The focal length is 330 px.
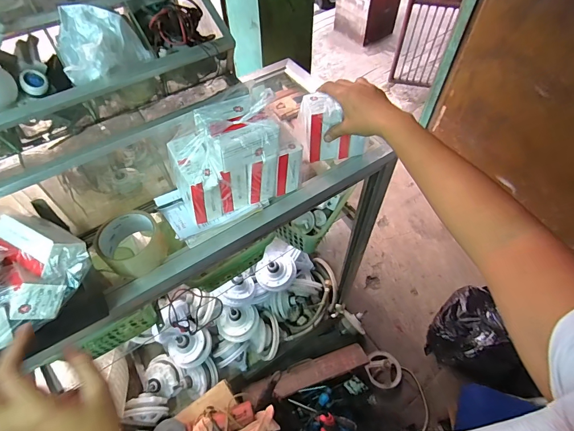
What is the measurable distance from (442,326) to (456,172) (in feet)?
3.78

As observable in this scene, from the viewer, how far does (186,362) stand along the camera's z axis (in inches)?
44.11

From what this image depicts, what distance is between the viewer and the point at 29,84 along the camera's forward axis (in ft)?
1.24

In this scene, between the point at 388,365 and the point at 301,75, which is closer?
the point at 301,75

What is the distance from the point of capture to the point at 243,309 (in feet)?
3.87

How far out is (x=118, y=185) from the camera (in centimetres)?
55.0

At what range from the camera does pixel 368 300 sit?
1.50 metres

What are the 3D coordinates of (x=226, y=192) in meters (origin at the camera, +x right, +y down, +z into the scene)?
(-0.089, -0.034, 0.491)

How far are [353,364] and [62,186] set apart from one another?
106.1cm

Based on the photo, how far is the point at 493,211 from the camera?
364 mm

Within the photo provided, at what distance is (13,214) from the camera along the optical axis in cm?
40.4

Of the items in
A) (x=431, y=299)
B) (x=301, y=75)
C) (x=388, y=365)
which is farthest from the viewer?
(x=431, y=299)

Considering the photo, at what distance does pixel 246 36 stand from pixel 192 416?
42.91 inches

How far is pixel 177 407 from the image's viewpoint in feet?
3.83

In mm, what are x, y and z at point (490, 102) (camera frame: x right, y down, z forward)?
(935, -518, 1542)

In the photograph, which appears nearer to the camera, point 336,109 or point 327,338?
point 336,109

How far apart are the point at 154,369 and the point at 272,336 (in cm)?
41.8

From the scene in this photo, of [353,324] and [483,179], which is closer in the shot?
[483,179]

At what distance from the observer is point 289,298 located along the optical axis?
130.7 cm

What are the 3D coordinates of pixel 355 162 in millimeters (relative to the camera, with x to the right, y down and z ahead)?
(128, -99, 623)

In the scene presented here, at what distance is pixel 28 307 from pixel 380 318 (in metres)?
1.38

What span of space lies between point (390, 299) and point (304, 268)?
53.5 centimetres

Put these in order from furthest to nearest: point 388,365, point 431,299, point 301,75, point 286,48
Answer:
point 431,299 → point 388,365 → point 286,48 → point 301,75
